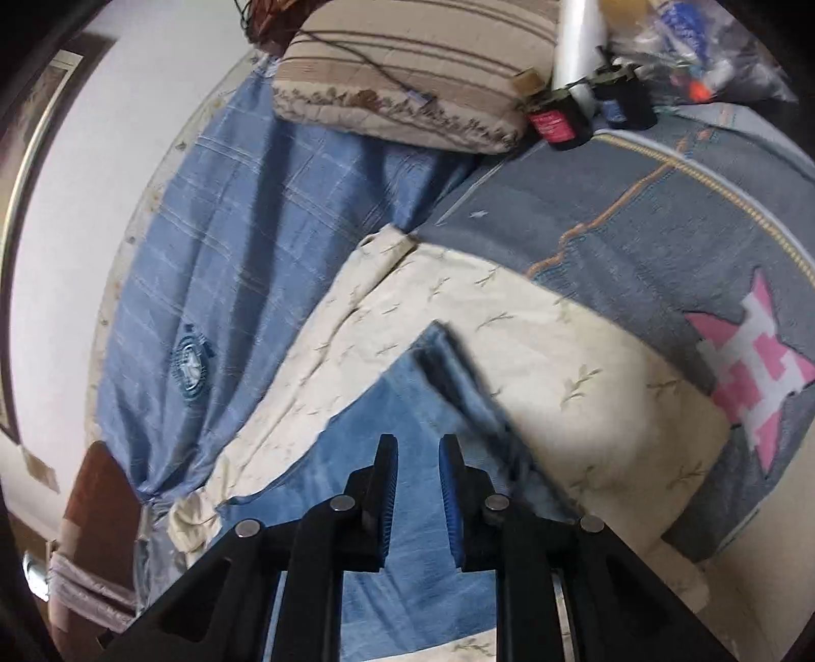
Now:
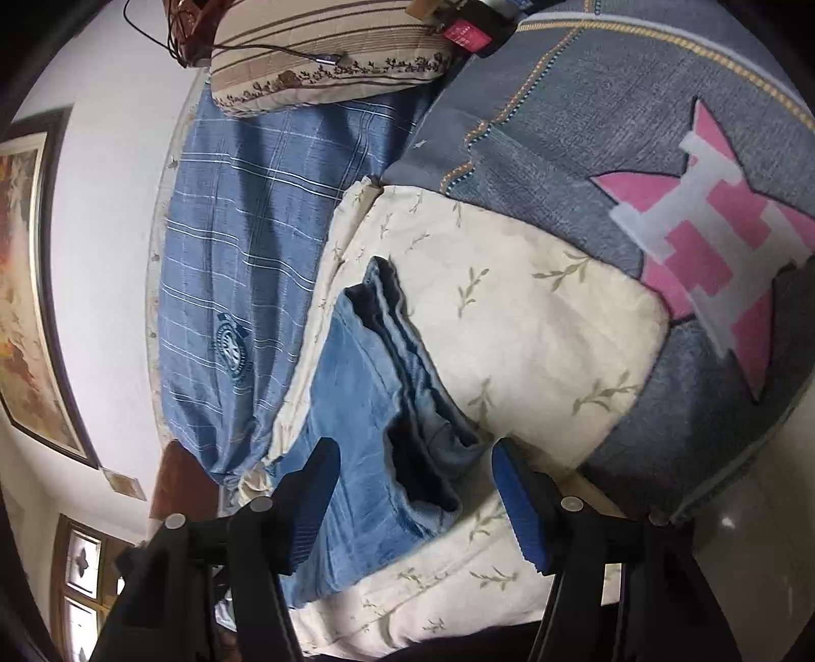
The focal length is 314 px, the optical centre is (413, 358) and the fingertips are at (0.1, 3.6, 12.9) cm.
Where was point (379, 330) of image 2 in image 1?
[458, 404]
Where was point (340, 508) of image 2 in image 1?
[377, 585]
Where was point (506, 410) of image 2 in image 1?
[609, 492]
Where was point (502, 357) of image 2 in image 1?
[608, 448]
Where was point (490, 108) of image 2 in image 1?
[578, 211]
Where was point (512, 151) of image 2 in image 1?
[613, 265]
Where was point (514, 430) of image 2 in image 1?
[615, 508]
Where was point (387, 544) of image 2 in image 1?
[467, 620]
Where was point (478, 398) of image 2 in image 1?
[580, 483]
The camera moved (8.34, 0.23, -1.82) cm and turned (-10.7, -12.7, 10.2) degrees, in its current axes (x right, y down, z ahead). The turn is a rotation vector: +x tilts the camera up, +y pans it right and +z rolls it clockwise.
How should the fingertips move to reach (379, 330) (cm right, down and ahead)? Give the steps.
Match in image 1: (458, 404)
Lens distortion: small
Corrected for the turn = (458, 404) rotated by (10.7, 12.7, -10.2) degrees = (534, 330)
Parallax in x = 534 - 379 = 155 px
Pixels from centre = 534 - 413 = 121 px
Depth = (focal length * move right - pixels from centre * move ahead) / parallax = (314 * 8.34 - 121 * (-1.82)) / 155 = (2618.76 - (-220.22)) / 155 = 2838.98 / 155 = 18.3 cm
Right of the camera = (x - centre x) * depth / focal length = (379 - 413) * 18.3 / 314 = -2.0 cm
Down from the camera = (y - centre y) * depth / focal length = (330 - 358) * 18.3 / 314 = -1.6 cm
Offset = (right, down, depth) - fingertips = (-2.0, -1.6, 18.3) - (0.1, 3.6, 12.9) = (-2.1, -5.2, 5.4) cm
Between the fingers? no
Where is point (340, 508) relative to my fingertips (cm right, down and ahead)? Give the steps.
Match in image 1: (377, 585)
Lens distortion: noticeable, but triangulation still works here
Corrected for the turn = (377, 585) rotated by (10.7, 12.7, -10.2) degrees = (479, 504)
Parallax in x = 479 - 340 = 139 px
Pixels from centre = 479 - 413 = 66 px
Depth = (focal length * move right - pixels from centre * move ahead) / parallax = (314 * 8.34 - 66 * (-1.82)) / 139 = (2618.76 - (-120.12)) / 139 = 2738.88 / 139 = 19.7 cm
Right of the camera: about -5.1 cm
Down from the camera: about 10.5 cm
Offset = (right, down, depth) - fingertips = (-5.1, 10.5, 19.7) - (0.1, 3.6, 12.9) = (-5.2, 6.9, 6.8) cm
Between the fingers? no
